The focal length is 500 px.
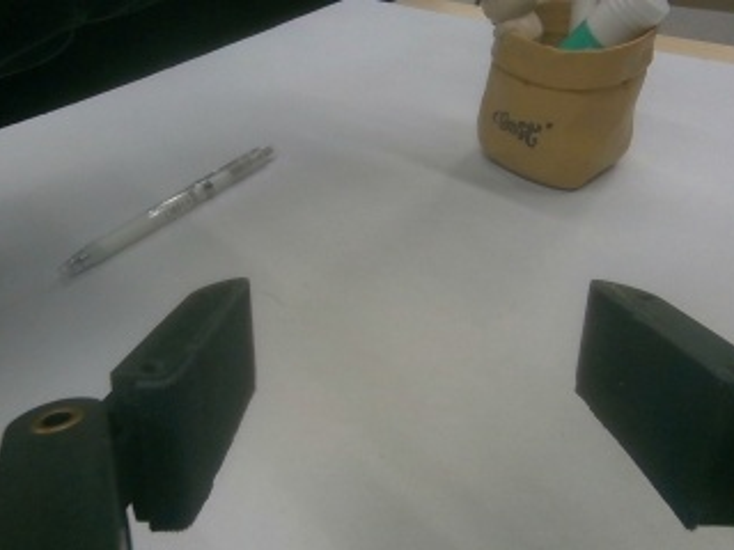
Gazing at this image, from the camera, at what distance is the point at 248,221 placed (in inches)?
11.32

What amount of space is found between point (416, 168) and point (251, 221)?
106mm

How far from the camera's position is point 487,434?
17.7 centimetres

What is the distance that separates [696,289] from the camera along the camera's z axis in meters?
0.21

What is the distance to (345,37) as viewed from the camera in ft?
1.64

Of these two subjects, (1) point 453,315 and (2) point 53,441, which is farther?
(1) point 453,315

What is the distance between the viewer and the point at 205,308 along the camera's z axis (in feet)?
0.28

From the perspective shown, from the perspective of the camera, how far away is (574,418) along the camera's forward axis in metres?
0.18

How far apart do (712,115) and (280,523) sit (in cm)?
35.0

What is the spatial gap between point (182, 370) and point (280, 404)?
0.437 ft

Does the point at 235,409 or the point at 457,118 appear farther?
the point at 457,118

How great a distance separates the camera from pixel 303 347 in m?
0.22

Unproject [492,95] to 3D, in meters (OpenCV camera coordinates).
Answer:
(0.069, -0.100, 0.275)

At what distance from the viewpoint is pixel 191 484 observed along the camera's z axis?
2.80 inches

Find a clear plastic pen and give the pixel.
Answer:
[168,209]

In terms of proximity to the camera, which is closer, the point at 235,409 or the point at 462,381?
the point at 235,409

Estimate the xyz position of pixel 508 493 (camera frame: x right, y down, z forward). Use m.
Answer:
(0.046, 0.071, 0.161)

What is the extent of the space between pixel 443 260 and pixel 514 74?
102mm
